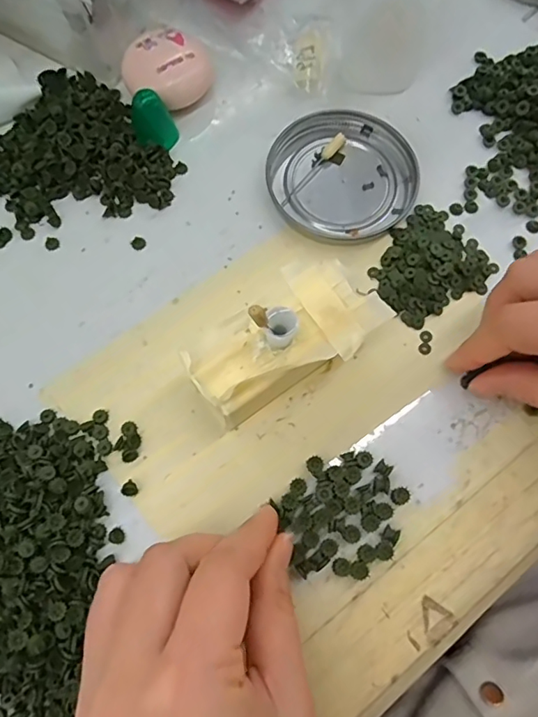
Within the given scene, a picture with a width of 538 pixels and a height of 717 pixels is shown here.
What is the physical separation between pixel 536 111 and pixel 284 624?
28.9 cm

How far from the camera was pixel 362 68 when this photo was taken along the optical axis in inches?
11.41

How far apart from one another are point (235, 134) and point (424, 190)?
10.9 centimetres

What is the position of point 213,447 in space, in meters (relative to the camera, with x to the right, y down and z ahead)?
(-0.026, 0.041, 0.240)

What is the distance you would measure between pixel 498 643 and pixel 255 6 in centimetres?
38.9

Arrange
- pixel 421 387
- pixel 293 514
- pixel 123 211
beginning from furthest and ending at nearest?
pixel 123 211
pixel 421 387
pixel 293 514

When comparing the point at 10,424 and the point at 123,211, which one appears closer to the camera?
the point at 10,424

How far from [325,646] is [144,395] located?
0.135 m

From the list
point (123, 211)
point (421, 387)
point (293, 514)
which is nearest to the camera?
point (293, 514)

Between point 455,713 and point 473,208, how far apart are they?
0.862 ft

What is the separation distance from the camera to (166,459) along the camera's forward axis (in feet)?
0.782

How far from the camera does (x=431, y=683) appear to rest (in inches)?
11.11

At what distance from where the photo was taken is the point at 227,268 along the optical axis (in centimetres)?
26.7

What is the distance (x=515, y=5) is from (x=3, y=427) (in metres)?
0.385

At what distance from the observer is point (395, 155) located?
0.287 m

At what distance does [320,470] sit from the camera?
23.3 centimetres

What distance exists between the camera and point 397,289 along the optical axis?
0.852 ft

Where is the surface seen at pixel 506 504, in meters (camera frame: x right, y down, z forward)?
(0.107, 0.066, 0.232)

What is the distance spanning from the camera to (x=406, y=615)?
0.219 m

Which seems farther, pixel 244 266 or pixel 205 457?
pixel 244 266

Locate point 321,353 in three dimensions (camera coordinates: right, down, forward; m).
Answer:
(0.022, -0.002, 0.220)

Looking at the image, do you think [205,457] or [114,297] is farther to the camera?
[114,297]

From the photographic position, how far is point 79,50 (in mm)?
305
